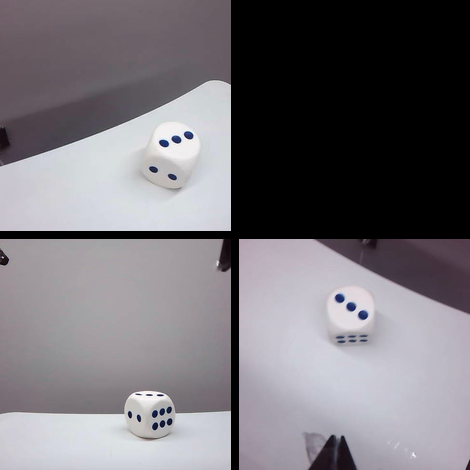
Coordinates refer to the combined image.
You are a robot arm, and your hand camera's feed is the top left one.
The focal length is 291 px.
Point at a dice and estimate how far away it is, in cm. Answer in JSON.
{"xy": [171, 154], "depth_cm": 43.8}
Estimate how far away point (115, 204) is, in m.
0.458
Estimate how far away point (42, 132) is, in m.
0.960
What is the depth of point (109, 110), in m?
1.067
